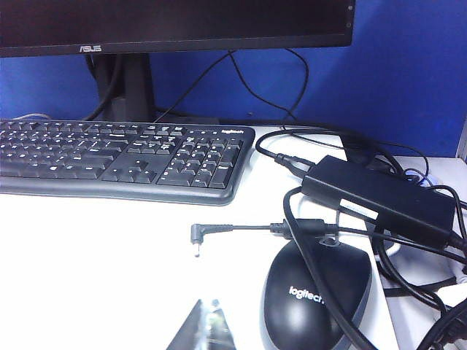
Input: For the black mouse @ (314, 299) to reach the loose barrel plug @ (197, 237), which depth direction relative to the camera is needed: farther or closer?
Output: farther
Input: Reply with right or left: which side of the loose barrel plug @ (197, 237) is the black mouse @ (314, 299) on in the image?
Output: right
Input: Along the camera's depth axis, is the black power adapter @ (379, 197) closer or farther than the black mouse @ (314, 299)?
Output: farther
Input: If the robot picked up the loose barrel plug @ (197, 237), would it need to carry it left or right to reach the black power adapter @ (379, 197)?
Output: right
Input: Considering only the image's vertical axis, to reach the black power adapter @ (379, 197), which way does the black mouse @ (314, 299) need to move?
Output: up
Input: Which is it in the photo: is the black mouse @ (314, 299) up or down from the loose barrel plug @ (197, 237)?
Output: down
